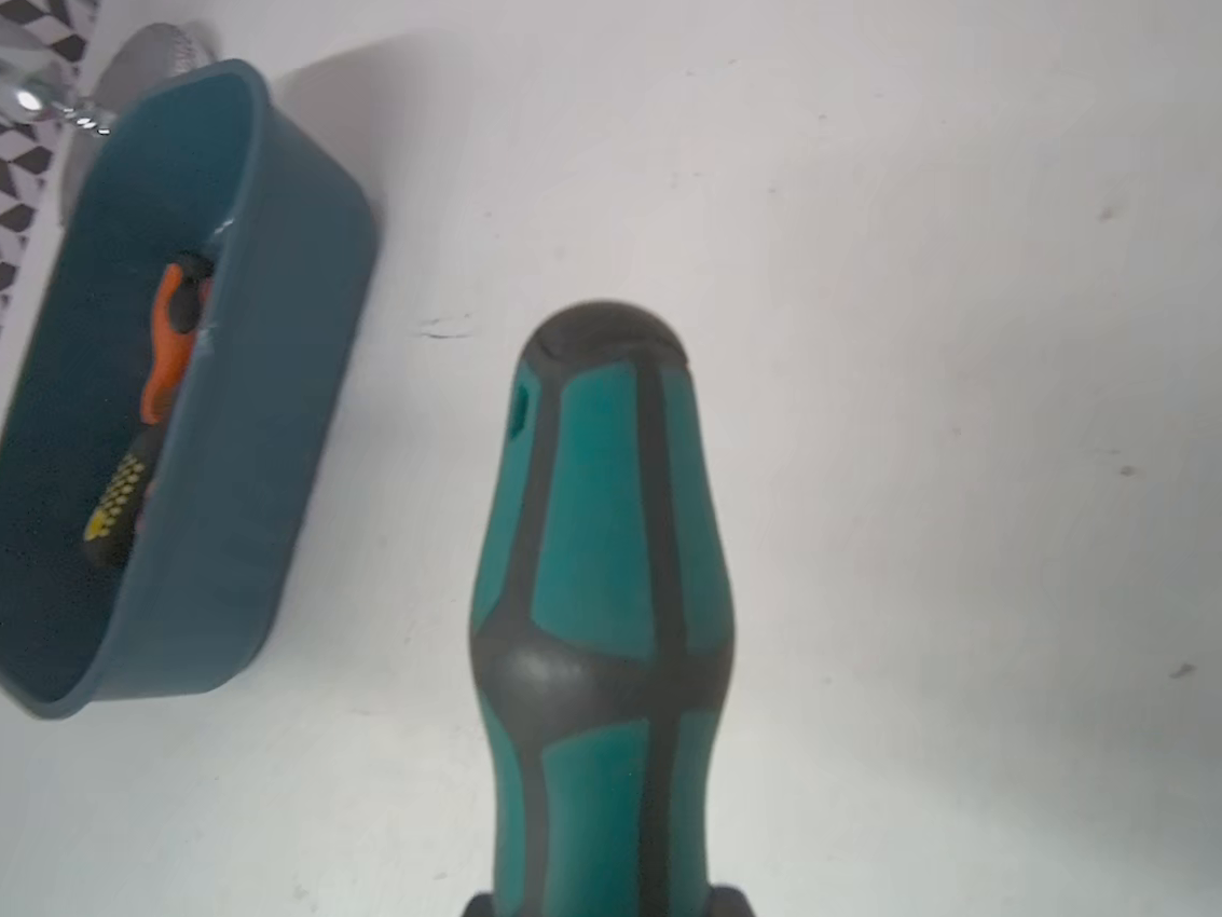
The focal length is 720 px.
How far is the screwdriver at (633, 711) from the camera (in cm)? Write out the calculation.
Real size ≈ 2.2 cm
Edge pixels: (481, 711), (719, 711)
Size in the image = 719 − 481 = 238 px
Depth = focal length × real size ÷ size in the image = 720 × 2.2 ÷ 238 = 6.7 cm
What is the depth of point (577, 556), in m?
0.066
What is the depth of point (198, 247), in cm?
39.0
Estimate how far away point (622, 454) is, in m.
0.067
